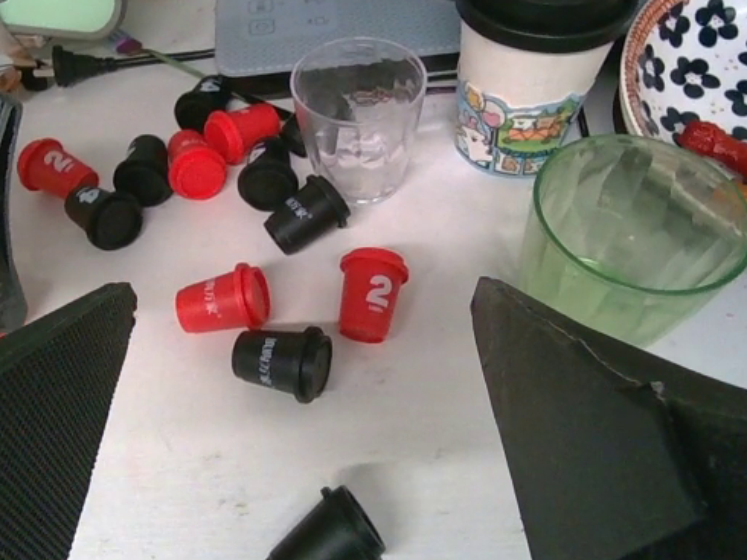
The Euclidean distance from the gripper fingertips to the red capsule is 158 millimeters.
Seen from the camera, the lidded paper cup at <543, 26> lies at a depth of 284 millimeters.
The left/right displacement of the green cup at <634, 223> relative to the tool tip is 167 millimeters right.
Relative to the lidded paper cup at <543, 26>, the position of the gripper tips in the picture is lower.
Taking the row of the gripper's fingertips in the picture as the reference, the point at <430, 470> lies below it.
